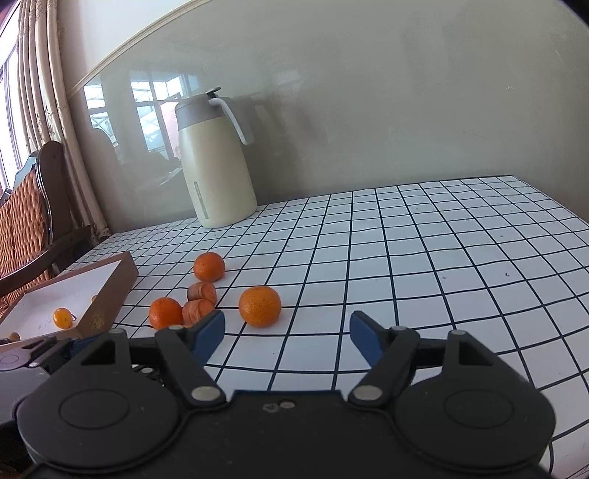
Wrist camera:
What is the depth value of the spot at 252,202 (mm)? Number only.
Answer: 564
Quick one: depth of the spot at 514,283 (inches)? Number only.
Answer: 7.7
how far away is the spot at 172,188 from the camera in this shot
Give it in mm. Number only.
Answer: 691
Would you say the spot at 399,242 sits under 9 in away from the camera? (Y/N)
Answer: N
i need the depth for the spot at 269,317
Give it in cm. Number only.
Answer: 23.8
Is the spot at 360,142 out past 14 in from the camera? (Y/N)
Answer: Y
